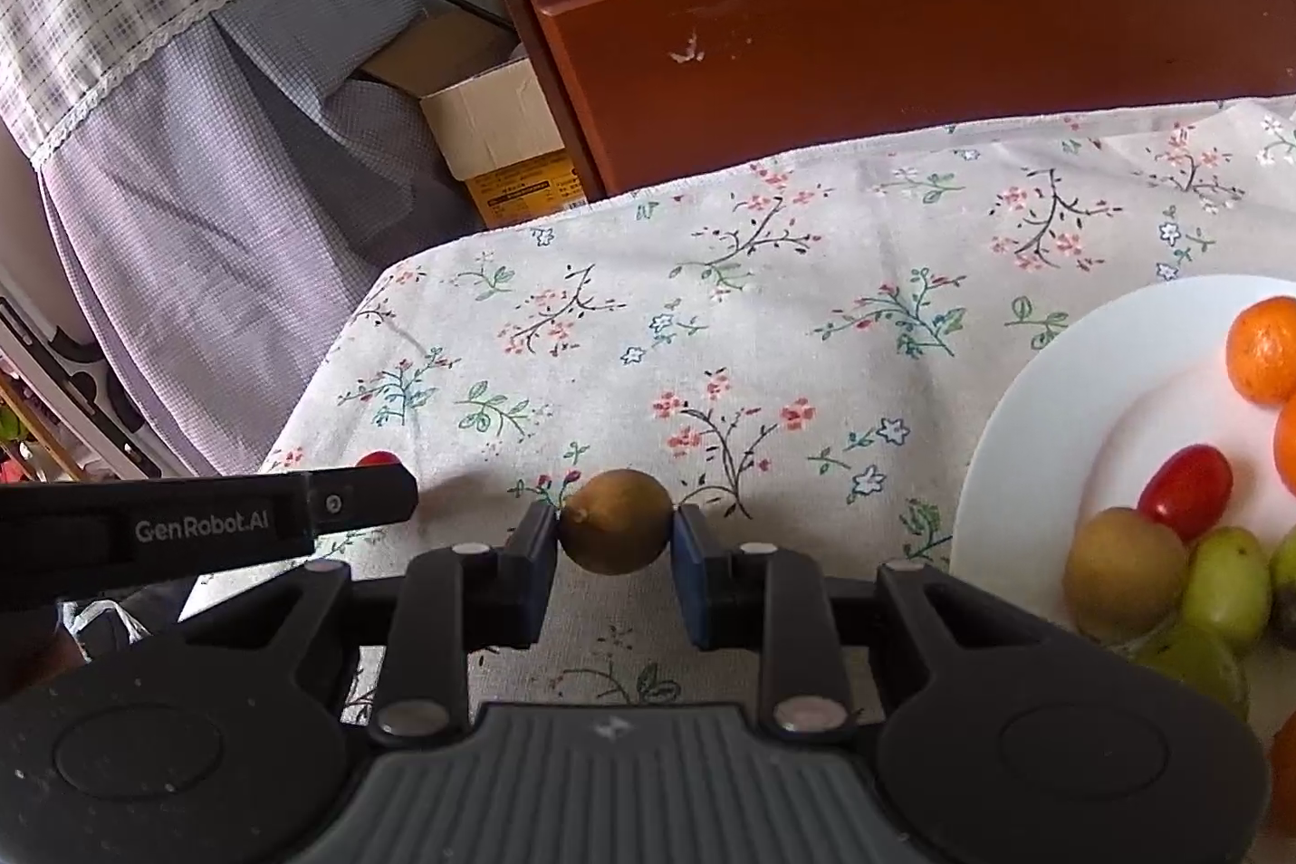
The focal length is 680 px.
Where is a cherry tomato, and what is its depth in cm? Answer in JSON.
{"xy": [1180, 497], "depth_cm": 10.8}
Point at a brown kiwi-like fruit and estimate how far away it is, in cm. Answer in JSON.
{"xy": [617, 518], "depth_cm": 13.8}
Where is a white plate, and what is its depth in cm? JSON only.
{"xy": [1129, 387], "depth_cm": 14.6}
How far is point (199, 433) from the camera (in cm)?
49.4
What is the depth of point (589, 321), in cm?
27.2
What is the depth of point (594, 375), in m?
0.245
